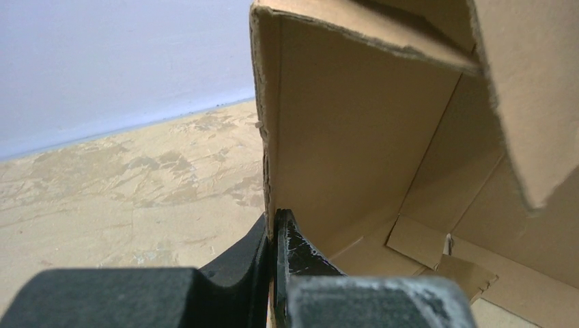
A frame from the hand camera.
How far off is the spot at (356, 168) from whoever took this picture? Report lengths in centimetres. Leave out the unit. 19.5
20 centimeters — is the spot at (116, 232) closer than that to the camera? no
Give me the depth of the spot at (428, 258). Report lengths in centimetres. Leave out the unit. 29.7
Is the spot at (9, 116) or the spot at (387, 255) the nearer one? spot at (387, 255)
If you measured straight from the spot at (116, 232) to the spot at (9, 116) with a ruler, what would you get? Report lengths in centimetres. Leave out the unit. 24.1
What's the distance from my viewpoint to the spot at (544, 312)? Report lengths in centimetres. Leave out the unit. 27.4
